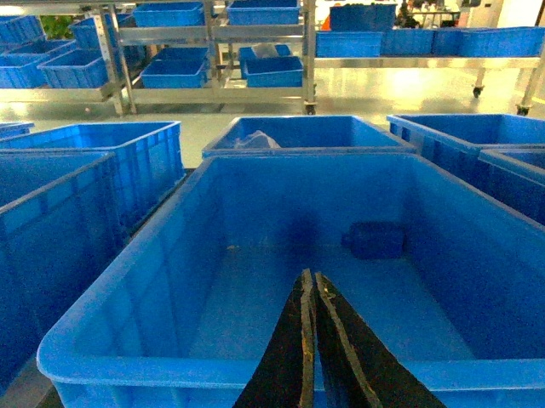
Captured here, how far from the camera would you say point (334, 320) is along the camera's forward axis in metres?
0.080

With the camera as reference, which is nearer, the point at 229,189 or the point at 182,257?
the point at 182,257

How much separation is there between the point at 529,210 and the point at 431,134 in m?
0.305

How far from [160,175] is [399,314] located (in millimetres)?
630

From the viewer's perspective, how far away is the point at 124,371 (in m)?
0.149

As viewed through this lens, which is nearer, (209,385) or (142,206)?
(209,385)

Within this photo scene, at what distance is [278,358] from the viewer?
0.225 feet

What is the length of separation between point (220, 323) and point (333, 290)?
1.137ft

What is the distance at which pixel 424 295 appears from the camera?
1.465 ft

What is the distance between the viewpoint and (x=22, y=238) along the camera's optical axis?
35.4 cm

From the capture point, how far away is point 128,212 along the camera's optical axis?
65.2 centimetres

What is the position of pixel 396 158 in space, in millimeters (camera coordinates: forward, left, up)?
(522, -177, 83)

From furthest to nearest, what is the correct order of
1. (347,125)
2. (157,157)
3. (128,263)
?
(347,125)
(157,157)
(128,263)

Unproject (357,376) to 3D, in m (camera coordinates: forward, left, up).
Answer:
(0.064, -0.014, -0.031)

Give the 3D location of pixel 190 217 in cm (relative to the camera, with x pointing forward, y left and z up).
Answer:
(37.1, 9.6, -0.5)

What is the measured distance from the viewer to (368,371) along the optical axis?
2.55 inches

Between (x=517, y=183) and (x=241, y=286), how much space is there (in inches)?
15.38

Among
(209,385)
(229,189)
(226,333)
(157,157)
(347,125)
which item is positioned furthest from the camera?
(347,125)

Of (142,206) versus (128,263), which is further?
(142,206)

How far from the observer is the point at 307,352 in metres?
0.070

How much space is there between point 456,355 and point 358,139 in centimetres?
62.4

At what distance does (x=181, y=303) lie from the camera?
1.094 feet

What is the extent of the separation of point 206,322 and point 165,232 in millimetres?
168
